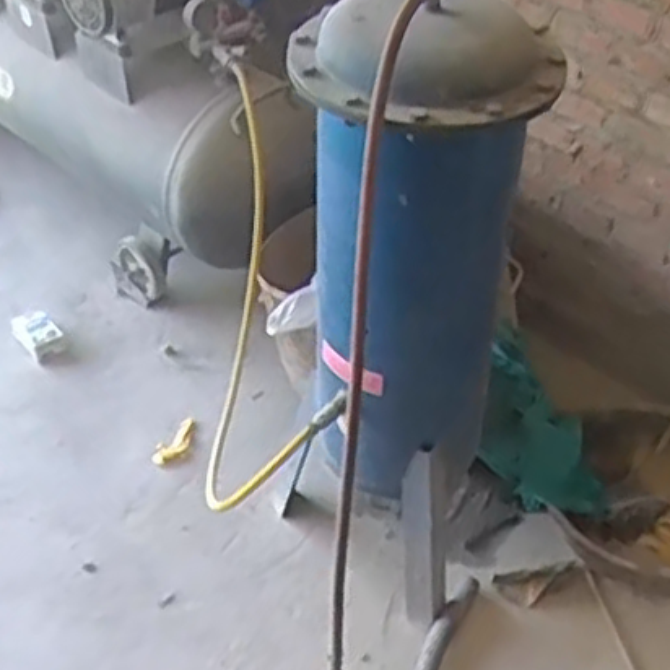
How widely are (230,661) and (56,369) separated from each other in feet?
2.30

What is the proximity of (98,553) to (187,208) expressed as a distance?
0.62 m

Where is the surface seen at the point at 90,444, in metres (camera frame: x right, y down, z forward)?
(-0.432, 0.192, 1.830)

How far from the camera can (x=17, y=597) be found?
1610 millimetres

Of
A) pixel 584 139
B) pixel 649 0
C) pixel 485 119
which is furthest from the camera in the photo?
pixel 584 139

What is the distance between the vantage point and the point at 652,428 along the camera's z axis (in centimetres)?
178.5

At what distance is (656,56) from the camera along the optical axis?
60.51 inches

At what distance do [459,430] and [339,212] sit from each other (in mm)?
463

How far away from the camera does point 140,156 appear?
6.221 ft

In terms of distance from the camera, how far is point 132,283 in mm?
2087

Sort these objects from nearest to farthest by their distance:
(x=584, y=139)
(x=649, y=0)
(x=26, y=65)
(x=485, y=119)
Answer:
(x=485, y=119)
(x=649, y=0)
(x=584, y=139)
(x=26, y=65)

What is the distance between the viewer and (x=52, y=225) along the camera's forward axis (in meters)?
2.24

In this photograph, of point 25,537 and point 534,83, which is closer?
point 534,83

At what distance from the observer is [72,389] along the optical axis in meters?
1.92

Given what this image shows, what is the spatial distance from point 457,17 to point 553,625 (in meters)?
0.95

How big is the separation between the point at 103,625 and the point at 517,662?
62.4 centimetres

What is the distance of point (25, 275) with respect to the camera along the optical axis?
2.15 m

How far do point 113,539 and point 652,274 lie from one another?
1.02m

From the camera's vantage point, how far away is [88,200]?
2214 millimetres

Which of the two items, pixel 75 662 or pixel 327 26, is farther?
pixel 75 662

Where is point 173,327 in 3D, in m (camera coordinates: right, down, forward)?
(-0.320, -0.016, 2.023)

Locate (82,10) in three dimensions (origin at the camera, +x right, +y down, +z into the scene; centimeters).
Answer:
(-45.0, -57.8, 178.4)

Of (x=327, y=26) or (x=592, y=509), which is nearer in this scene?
(x=327, y=26)
